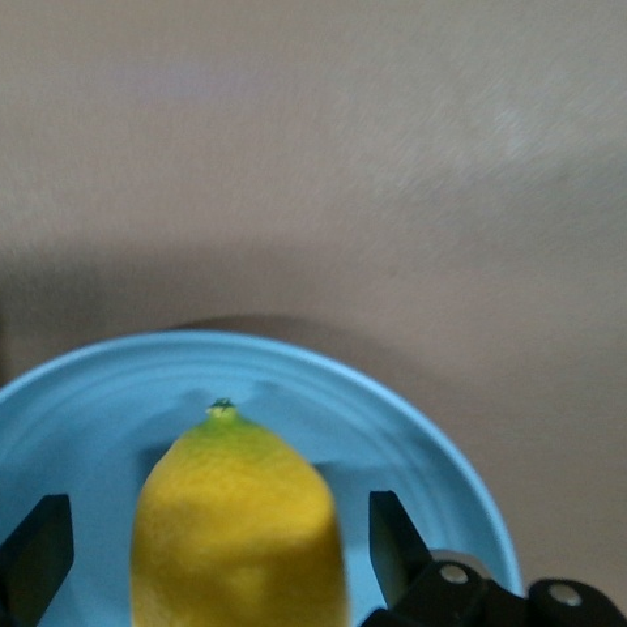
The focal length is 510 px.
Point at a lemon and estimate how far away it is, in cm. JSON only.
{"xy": [231, 530], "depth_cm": 12.2}
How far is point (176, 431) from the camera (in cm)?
16.4
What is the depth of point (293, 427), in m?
0.159
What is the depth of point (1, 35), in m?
0.153
